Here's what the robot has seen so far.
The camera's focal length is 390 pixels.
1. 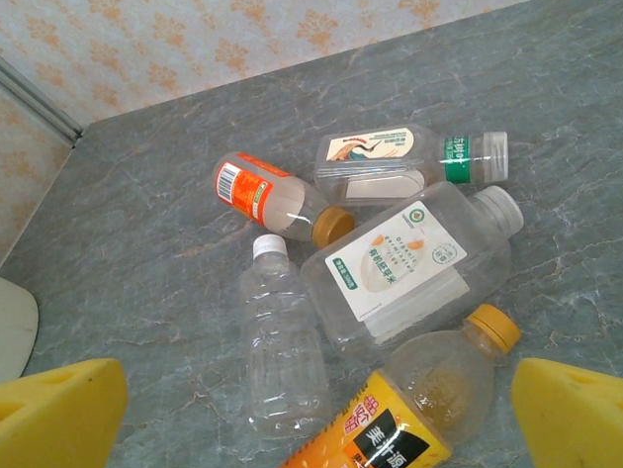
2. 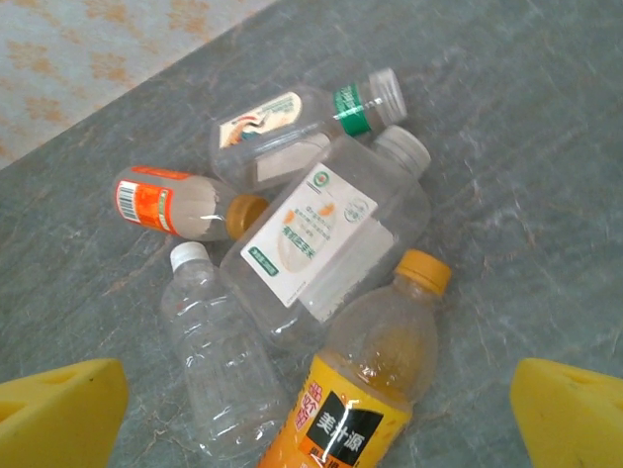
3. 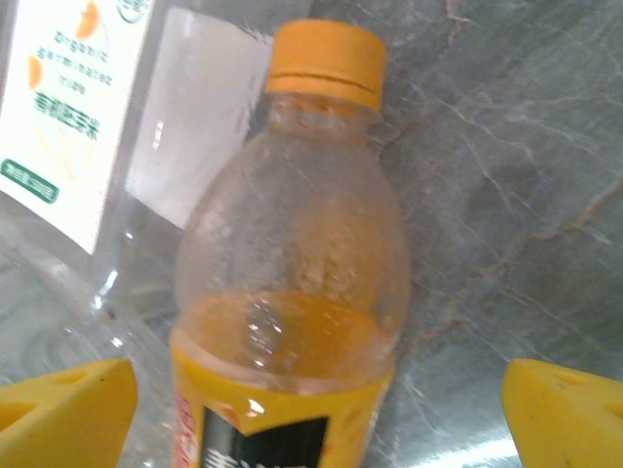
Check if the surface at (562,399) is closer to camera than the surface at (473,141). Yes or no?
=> yes
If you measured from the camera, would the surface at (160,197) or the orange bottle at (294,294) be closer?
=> the orange bottle at (294,294)
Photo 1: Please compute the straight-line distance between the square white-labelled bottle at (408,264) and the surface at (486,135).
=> 5.1 in
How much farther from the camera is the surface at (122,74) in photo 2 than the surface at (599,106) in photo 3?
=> 17.6 in
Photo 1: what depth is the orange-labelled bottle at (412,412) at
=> 8.4 in
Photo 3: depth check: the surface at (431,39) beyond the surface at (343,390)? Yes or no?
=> yes
